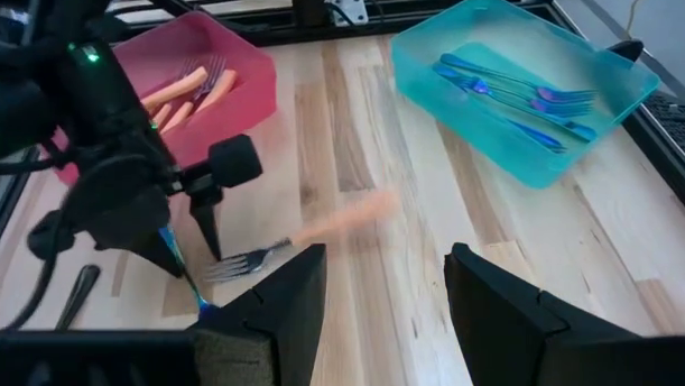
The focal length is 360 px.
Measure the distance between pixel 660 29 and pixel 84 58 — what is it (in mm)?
2926

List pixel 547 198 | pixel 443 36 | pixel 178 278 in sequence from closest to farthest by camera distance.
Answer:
pixel 178 278, pixel 547 198, pixel 443 36

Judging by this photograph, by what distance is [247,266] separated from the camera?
35.9cm

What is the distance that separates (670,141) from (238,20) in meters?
0.616

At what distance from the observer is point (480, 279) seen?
0.077m

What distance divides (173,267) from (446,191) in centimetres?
28.9

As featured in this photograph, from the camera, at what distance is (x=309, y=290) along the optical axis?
84 mm

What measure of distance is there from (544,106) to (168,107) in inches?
19.19

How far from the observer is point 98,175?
0.242m

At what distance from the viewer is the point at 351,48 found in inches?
21.95

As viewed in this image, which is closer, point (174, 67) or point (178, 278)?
point (178, 278)

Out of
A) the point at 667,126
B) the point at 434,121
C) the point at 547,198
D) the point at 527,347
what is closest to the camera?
the point at 527,347

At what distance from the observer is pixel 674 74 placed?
1883 mm

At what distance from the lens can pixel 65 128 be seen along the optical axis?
25.4 cm

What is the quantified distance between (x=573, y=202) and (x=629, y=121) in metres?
0.152

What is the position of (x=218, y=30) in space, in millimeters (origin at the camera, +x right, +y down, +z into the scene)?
(-169, -221, 500)

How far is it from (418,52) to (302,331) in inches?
19.02

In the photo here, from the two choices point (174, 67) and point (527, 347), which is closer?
point (527, 347)

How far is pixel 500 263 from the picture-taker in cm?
34.9

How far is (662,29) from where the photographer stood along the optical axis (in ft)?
6.950

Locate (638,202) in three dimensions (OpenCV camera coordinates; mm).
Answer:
(318, 10, 380)

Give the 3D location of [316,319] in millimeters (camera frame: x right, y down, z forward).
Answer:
(-7, 32, 92)

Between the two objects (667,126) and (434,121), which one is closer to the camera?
(434,121)
